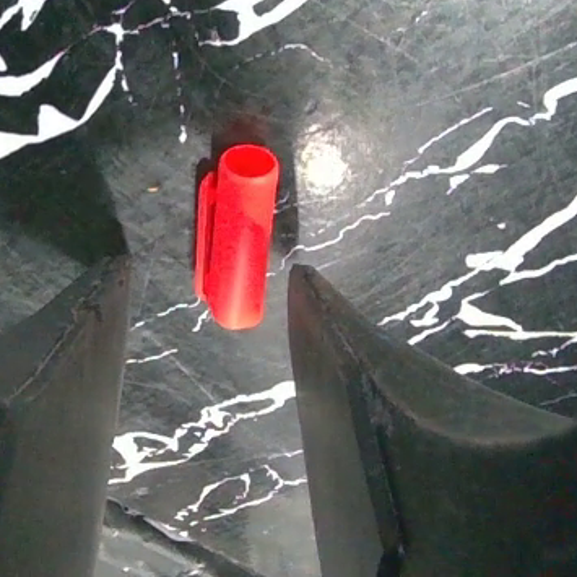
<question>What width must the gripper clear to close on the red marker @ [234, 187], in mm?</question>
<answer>15 mm</answer>
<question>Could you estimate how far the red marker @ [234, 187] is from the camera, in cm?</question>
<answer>12.7 cm</answer>
